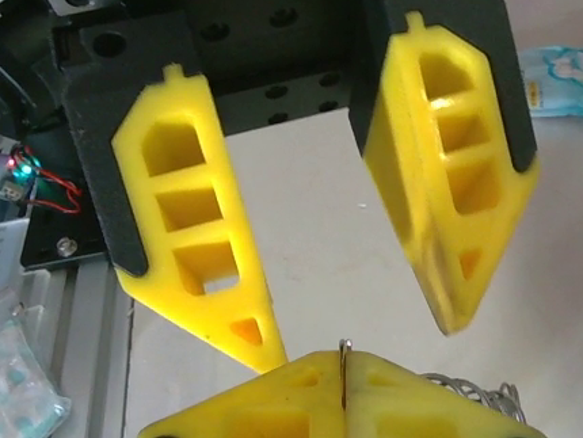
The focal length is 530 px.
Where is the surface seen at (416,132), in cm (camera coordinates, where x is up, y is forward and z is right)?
(1.8, 10.7, 2.6)

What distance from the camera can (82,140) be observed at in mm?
101

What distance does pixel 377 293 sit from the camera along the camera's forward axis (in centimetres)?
33.9

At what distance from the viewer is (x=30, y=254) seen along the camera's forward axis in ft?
1.29

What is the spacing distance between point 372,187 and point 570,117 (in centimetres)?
16.9

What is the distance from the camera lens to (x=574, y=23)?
46.4 cm

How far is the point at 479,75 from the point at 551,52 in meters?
0.38

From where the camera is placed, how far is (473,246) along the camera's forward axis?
10.7 centimetres

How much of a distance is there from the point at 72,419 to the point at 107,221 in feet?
0.89

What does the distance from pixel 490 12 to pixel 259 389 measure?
8.9cm

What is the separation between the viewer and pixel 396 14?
0.351ft

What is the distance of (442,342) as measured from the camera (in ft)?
1.02

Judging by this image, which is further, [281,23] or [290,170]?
[290,170]

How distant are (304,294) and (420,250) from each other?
9.08 inches

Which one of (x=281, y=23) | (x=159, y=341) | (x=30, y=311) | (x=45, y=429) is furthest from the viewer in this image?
(x=30, y=311)

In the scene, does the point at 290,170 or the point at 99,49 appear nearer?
the point at 99,49

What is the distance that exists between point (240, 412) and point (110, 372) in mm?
294

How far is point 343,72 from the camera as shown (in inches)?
5.72

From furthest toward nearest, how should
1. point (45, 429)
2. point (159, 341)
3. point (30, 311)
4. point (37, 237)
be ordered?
point (37, 237) → point (30, 311) → point (159, 341) → point (45, 429)

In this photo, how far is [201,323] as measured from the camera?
103 millimetres

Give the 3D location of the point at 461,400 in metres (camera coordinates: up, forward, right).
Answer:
(-0.025, 0.073, 0.024)

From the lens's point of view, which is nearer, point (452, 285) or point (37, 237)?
point (452, 285)

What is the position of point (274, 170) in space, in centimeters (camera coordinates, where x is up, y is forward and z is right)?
(3.8, 41.6, -1.2)
